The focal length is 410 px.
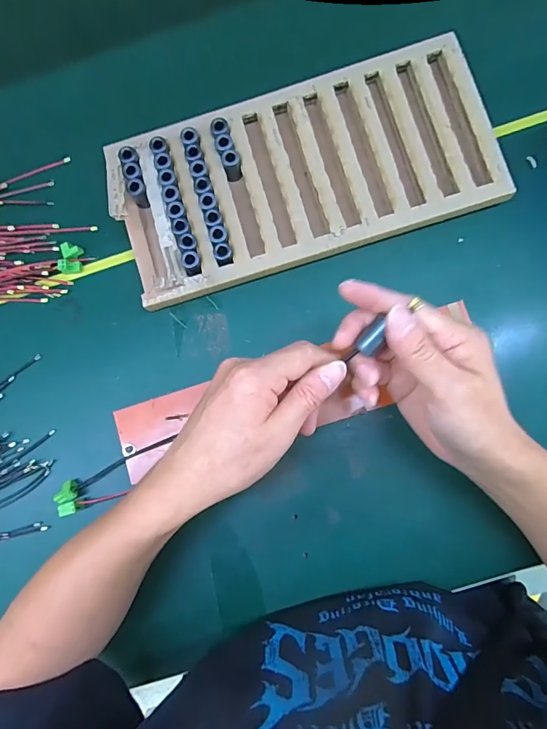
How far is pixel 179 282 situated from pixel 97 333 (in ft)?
0.337

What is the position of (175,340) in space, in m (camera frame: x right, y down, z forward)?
(-0.098, -0.024, 0.405)

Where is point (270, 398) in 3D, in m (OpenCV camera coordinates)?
(-0.002, 0.022, 0.265)

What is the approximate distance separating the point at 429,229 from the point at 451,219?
0.071 feet

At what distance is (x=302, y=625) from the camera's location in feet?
1.079

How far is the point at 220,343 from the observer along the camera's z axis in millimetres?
403

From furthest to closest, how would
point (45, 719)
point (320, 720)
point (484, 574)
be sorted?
point (484, 574) > point (45, 719) > point (320, 720)

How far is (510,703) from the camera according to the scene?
0.234m

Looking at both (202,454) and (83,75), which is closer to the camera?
(202,454)

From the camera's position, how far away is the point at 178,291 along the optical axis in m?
0.385

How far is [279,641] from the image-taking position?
30.1 centimetres

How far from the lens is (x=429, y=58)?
1.323 ft

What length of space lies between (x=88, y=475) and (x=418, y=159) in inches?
17.33

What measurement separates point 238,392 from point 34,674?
0.245 meters

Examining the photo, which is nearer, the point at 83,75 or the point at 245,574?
the point at 245,574

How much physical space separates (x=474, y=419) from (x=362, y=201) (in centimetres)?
23.2

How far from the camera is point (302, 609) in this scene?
14.08 inches

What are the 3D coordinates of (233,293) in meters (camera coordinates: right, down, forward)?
(-0.040, -0.070, 0.405)

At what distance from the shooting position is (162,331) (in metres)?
0.405

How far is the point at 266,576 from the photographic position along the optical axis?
0.374m

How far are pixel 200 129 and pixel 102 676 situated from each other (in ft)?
1.556

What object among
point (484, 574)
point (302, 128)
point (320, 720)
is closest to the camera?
point (320, 720)

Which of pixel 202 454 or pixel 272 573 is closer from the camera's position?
pixel 202 454
